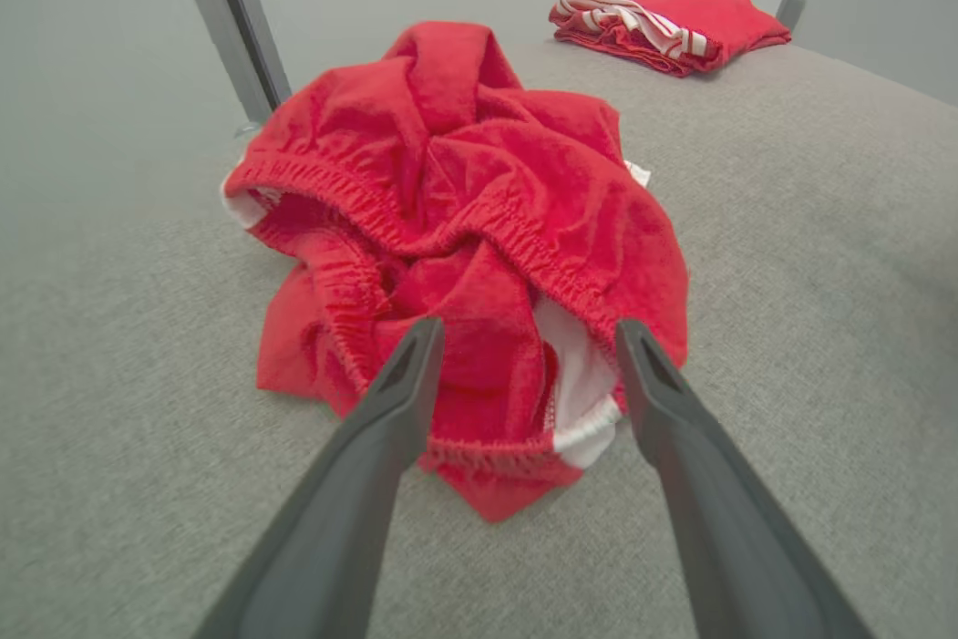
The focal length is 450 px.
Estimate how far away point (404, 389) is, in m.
0.081
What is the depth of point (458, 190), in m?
0.155
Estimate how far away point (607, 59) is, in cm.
39.6
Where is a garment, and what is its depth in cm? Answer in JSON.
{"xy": [678, 29], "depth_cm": 35.8}
